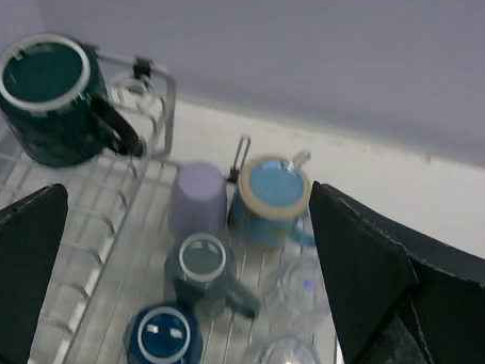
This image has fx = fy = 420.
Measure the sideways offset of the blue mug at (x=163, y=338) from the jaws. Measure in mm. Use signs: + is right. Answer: -30
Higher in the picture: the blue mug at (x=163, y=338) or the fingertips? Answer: the fingertips
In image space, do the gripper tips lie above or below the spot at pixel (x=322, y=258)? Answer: above
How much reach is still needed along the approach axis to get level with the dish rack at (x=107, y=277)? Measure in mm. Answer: 159
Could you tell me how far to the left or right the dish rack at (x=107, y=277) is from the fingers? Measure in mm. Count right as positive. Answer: -124
